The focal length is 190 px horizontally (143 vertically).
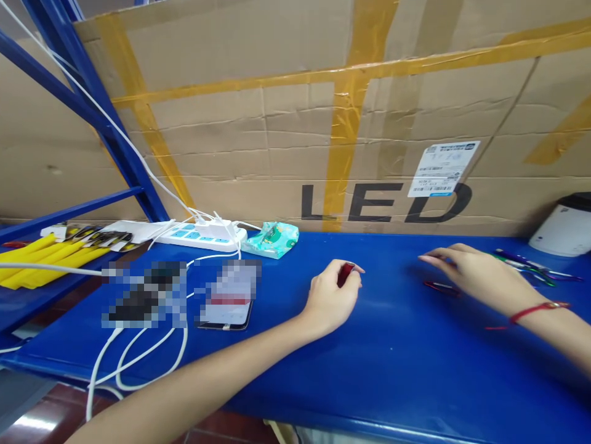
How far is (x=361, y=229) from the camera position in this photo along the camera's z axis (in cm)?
51.6

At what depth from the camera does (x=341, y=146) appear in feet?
1.26

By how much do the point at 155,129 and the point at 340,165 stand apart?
1.269ft

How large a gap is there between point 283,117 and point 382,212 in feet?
1.10

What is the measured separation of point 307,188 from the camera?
44.6 centimetres

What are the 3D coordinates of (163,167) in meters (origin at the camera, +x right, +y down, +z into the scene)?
(-0.304, -0.167, 0.406)

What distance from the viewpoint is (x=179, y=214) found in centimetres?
50.1

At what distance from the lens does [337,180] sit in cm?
43.3

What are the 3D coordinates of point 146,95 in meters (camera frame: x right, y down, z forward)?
(-0.276, -0.311, 0.322)

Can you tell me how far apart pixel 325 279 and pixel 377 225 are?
30.3 centimetres

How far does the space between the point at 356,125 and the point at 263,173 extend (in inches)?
7.88

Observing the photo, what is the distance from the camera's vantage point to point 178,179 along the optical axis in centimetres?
43.0

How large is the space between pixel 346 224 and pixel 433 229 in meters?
0.19

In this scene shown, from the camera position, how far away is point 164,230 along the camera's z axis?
43.7 cm

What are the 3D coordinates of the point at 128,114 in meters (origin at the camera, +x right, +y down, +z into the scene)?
(-0.330, -0.281, 0.337)

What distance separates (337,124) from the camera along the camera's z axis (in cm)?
35.6

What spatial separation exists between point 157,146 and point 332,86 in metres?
0.36

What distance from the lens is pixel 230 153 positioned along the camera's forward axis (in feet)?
1.28
